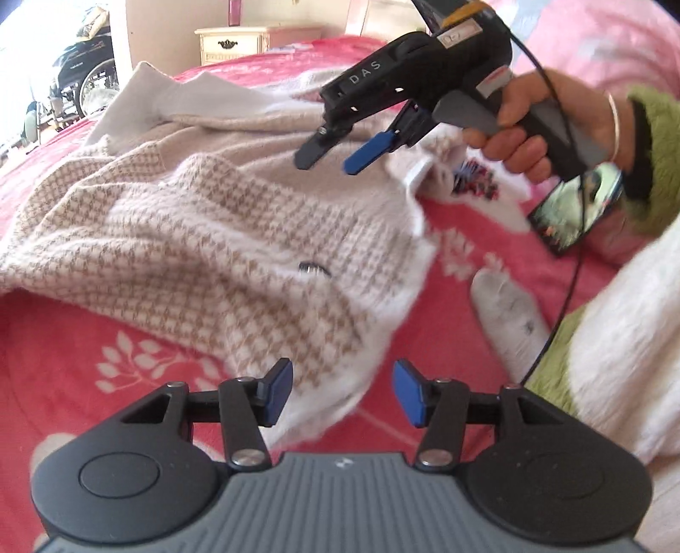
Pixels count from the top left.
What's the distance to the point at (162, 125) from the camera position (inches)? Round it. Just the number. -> 17
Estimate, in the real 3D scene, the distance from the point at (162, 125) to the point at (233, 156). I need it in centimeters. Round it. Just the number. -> 22
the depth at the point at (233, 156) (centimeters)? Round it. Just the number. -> 36
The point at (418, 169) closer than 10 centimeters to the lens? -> No.
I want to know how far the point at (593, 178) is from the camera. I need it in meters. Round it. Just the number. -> 0.29
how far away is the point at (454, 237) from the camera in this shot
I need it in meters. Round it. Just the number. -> 0.34
